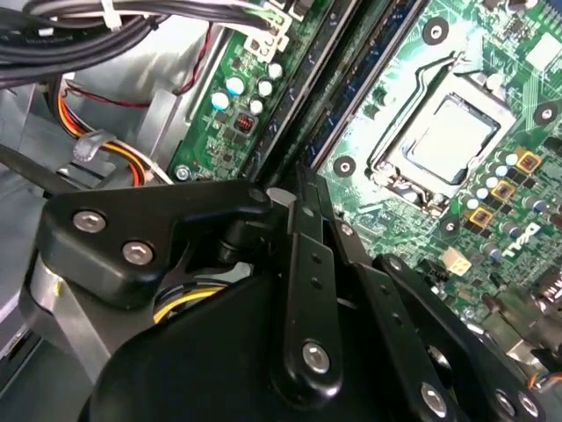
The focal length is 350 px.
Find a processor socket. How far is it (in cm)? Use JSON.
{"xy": [443, 141], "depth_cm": 17.6}
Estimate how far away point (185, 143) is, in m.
0.177
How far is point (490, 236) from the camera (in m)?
0.209
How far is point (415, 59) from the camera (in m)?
0.164
